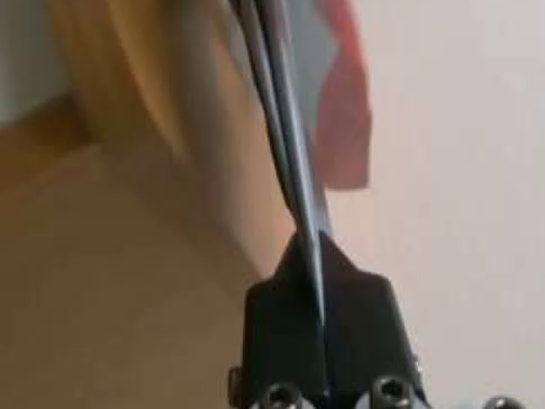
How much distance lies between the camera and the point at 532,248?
397mm

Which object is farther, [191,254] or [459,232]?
[459,232]

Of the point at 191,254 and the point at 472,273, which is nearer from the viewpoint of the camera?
the point at 191,254

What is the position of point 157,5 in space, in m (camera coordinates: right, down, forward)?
(-0.026, -0.034, 0.125)

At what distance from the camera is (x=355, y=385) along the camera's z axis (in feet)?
0.325

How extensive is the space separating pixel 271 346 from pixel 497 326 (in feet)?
1.068

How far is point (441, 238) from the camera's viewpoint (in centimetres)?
41.6

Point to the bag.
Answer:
(293,18)

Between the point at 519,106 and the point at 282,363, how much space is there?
38.7 centimetres

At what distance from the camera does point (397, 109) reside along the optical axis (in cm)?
45.7

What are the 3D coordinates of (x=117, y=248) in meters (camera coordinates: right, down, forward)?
(-0.042, 0.009, 0.146)

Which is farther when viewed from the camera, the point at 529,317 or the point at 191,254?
the point at 529,317

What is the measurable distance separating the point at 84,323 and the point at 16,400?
0.058 m

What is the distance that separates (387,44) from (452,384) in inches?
8.77

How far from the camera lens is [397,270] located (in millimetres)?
419

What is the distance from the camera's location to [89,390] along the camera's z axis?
0.218 meters

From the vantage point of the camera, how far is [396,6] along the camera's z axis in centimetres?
48.6

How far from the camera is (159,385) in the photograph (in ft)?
0.770
